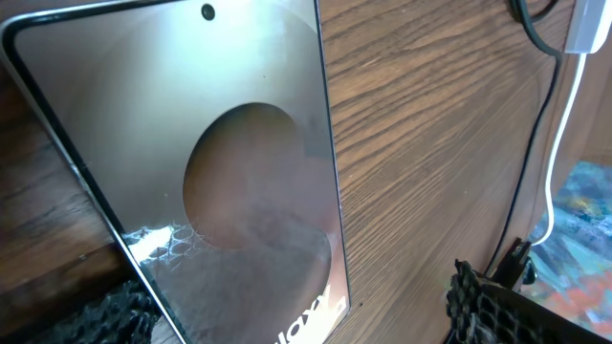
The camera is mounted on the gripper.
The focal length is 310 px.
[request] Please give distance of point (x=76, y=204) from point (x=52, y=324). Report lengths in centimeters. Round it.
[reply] 3 centimeters
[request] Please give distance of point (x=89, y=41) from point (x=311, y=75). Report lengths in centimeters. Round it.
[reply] 6 centimeters
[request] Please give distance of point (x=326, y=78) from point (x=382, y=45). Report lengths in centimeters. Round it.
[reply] 4 centimeters
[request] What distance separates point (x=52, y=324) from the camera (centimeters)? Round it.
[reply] 6 centimeters
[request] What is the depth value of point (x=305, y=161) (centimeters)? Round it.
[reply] 12 centimeters
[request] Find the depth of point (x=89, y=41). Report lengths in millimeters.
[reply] 63 millimeters
